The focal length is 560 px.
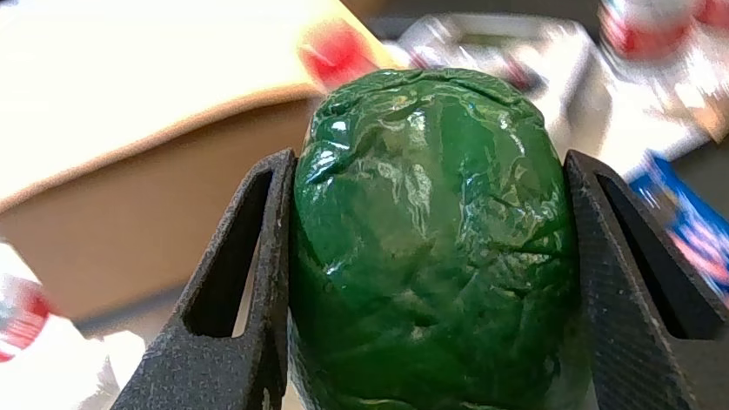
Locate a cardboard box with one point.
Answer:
[157, 97]

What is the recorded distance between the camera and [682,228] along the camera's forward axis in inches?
13.74

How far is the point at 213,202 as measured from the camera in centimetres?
38.5

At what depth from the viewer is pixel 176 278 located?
421 mm

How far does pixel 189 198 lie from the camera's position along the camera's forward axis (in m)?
0.378

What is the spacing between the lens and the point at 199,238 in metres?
0.401
